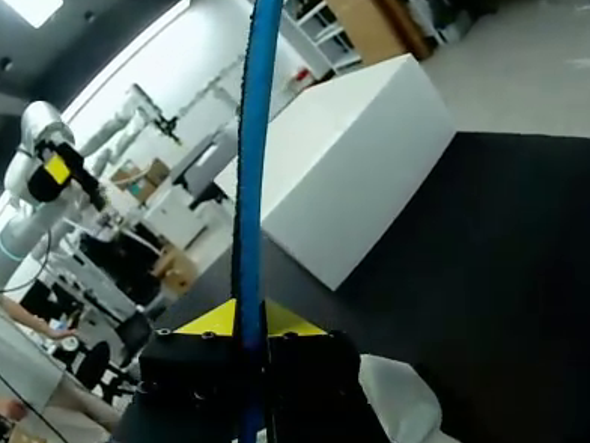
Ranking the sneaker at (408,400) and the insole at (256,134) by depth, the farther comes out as the sneaker.
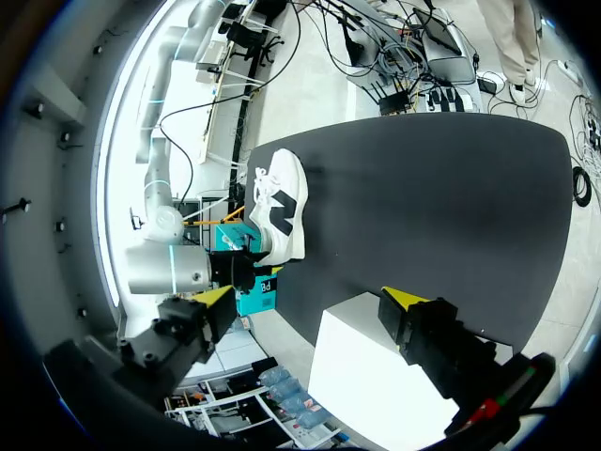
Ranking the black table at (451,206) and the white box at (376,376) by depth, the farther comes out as the black table.
